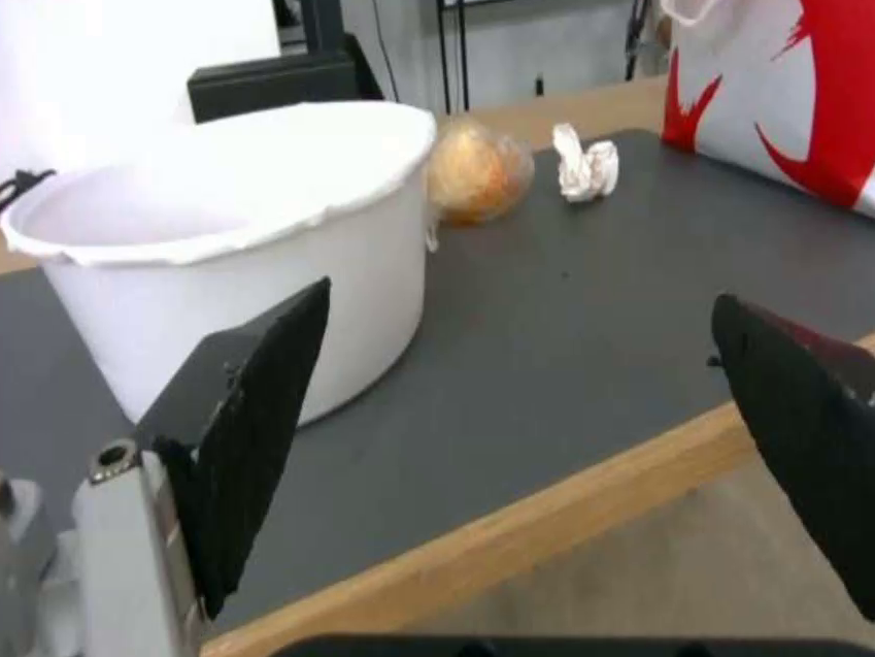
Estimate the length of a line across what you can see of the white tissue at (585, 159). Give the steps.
Real size ≈ 5.5 cm
Edge pixels: (559, 164), (618, 155)
Apparent size = √((618 − 559)² + (164 − 155)²) = 60 px
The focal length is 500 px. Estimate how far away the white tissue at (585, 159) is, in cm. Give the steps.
Depth = focal length × real size / apparent size = 500 × 5.5 / 60 = 45.8 cm
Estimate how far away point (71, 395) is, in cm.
28.0
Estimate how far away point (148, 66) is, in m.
0.66
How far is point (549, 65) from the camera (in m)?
3.44
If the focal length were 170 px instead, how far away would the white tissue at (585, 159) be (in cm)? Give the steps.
Depth = focal length × real size / apparent size = 170 × 5.5 / 60 = 15.6 cm
